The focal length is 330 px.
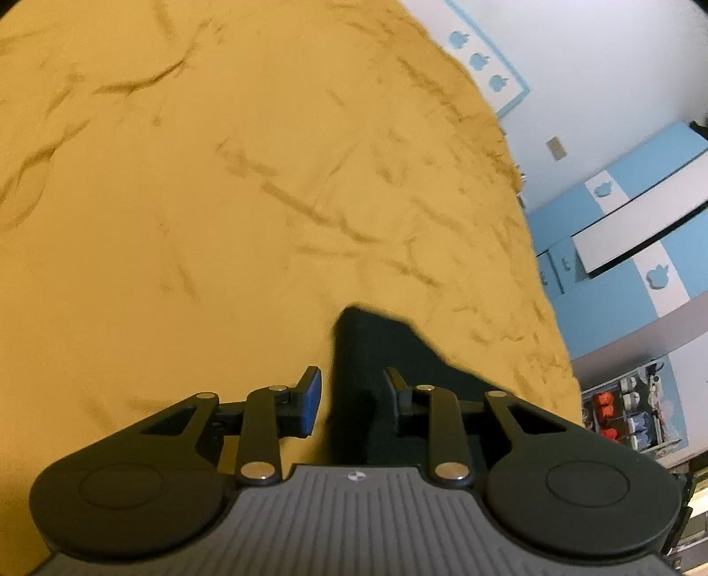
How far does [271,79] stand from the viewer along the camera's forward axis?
1.143 ft

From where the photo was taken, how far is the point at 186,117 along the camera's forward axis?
229 mm

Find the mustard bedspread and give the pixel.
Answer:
[221,200]

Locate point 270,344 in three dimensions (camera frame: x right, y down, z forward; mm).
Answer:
(-45, 27, 178)

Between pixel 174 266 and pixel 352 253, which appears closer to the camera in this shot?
pixel 174 266

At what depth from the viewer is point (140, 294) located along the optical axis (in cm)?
13.3

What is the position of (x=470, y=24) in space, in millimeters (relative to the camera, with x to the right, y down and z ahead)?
(660, -1504, 1266)

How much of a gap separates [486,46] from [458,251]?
1.704 metres

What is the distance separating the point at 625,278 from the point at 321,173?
178.9 centimetres

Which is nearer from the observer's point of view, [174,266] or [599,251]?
[174,266]

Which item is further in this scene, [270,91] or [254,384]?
[270,91]

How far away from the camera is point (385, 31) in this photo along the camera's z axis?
0.984 meters

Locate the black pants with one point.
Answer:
[376,355]

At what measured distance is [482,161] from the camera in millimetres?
1047

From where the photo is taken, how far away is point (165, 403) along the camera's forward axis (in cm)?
11.3

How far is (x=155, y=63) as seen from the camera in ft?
0.735

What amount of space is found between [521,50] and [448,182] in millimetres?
1618

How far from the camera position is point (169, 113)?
0.709 ft

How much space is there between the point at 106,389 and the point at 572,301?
1.989 metres
